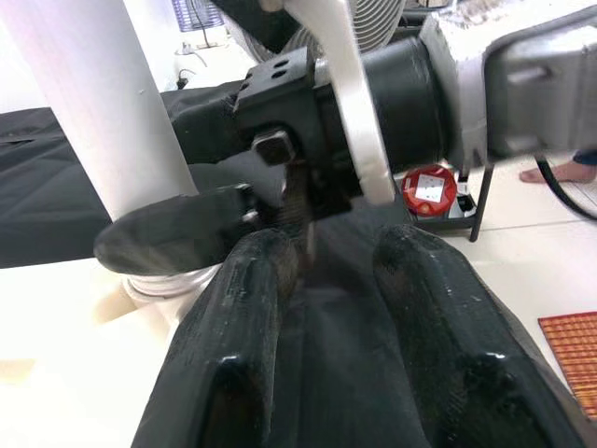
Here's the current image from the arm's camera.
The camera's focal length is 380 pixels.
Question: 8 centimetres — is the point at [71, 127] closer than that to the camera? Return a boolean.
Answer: false

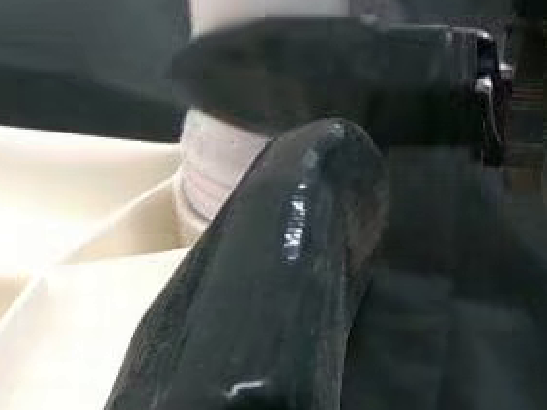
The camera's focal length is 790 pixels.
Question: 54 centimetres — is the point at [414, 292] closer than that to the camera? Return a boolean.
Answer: true

